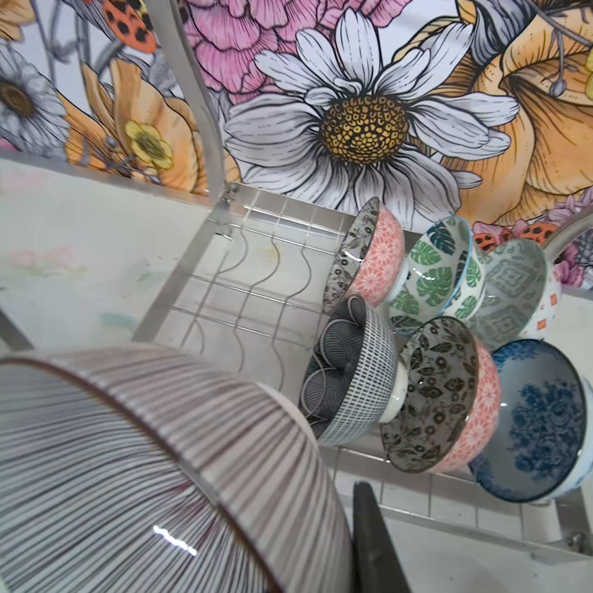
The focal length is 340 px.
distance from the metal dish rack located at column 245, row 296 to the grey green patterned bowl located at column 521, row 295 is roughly 290mm
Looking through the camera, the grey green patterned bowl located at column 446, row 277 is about 377mm away.
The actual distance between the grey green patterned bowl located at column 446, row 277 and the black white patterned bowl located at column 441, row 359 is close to 109mm.
